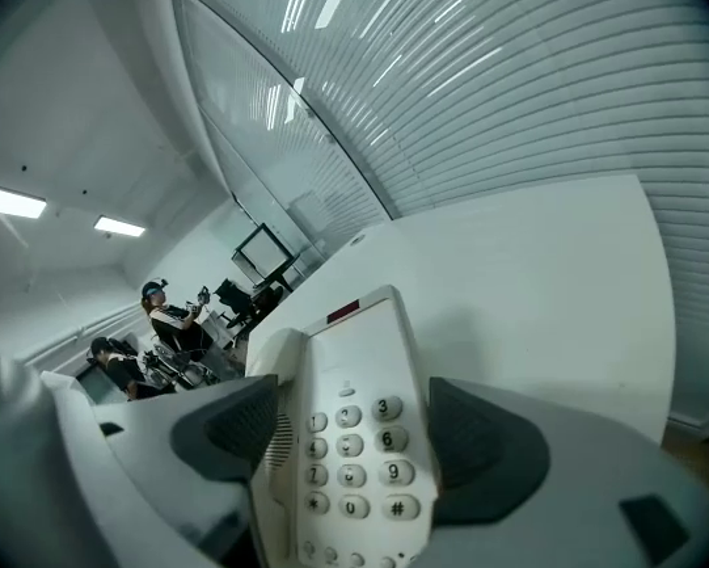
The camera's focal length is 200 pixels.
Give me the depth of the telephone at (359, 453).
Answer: That's 4.0 inches.
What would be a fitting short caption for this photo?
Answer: Gripper over a white desk telephone
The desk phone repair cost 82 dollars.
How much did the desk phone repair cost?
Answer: The repair cost 82 dollars.
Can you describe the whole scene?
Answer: A white corded-style telephone with a number keypad sits on a white table between the two jaws of a gripper. Behind the table is a glass partition with horizontal blinds, and two people wearing caps are in the room to the left. Bright ceiling lights shine overhead.
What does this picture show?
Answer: It shows a gripper with dark finger pads reaching around a white push-button telephone on a white table, with people in the background.
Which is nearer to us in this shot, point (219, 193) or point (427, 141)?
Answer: Point (427, 141) is in front.
